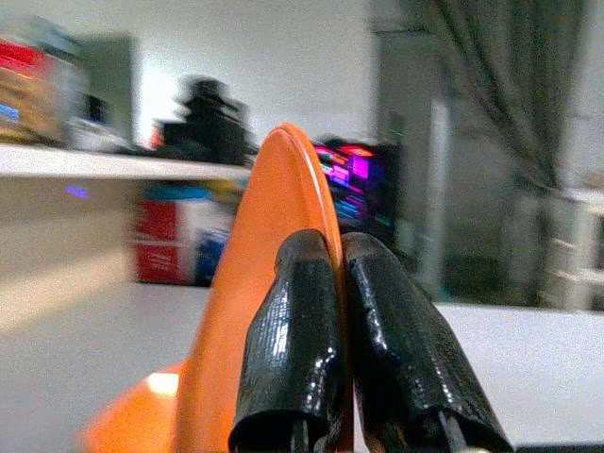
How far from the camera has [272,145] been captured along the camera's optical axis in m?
0.16

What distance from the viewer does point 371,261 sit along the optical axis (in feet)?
0.25

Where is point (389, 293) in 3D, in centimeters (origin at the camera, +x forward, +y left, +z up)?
(6.6, -1.5, -1.2)

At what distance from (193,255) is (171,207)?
5.34 inches

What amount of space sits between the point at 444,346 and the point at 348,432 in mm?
22

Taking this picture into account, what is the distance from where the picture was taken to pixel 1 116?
1.783 ft

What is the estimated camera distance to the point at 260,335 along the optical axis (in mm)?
63

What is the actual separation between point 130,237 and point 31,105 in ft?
1.46

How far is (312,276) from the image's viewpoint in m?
0.07

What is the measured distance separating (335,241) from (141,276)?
3.300 ft

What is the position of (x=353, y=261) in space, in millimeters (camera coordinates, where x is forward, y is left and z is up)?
(77, -10, -8)

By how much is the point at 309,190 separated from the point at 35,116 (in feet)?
2.14

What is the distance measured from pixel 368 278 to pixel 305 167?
0.193 feet

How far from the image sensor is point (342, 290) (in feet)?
0.25

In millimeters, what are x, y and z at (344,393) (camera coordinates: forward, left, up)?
(60, -7, -27)

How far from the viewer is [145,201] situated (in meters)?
0.97

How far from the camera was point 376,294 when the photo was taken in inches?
2.61

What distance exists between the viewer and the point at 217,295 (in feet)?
0.78
